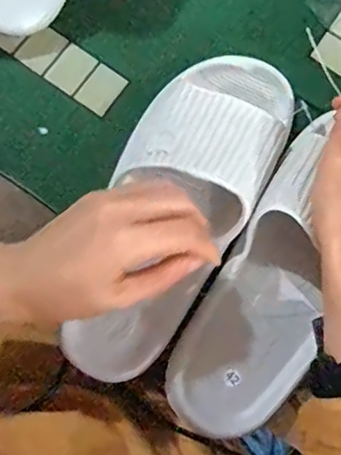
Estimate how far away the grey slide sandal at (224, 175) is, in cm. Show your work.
Endpoints: (249, 57), (90, 377)
Physical span ≈ 26.6 cm
Apparent span = sqrt((249 - 90)^2 + (377 - 57)^2) = 357 px
Focal length ≈ 530 px
Depth = focal length * physical span / apparent span = 530 * 26.6 / 357 = 39.5 cm
